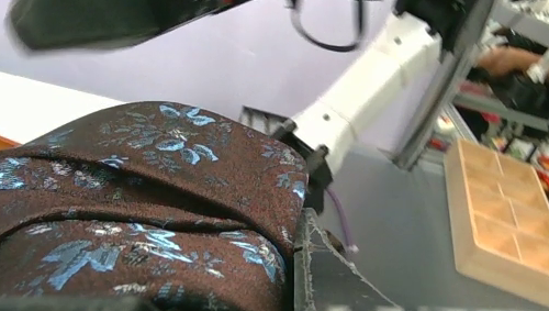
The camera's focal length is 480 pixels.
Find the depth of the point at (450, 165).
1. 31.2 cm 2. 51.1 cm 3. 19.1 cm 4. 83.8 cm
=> 4
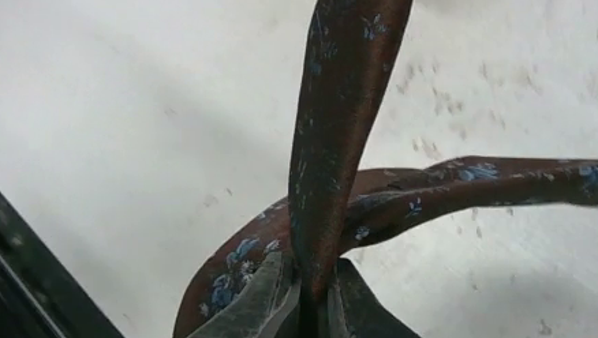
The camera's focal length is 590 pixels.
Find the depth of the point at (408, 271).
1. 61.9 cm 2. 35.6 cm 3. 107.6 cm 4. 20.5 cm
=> 2
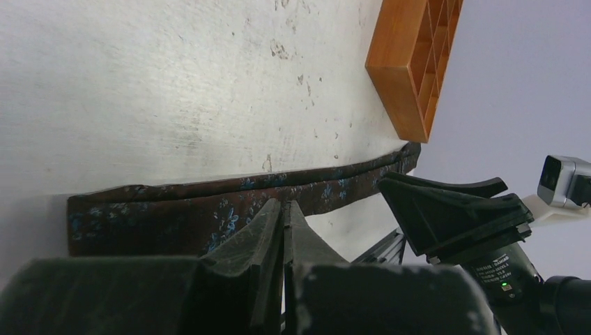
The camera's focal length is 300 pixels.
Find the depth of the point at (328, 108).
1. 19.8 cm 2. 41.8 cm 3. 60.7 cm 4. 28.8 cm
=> 4
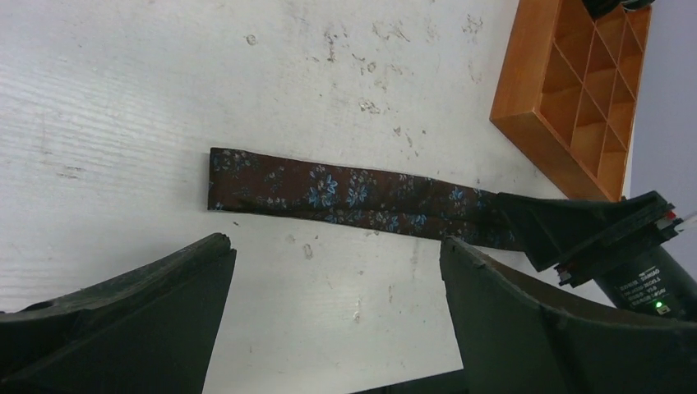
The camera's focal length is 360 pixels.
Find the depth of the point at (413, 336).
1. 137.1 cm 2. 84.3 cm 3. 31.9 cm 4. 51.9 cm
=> 3
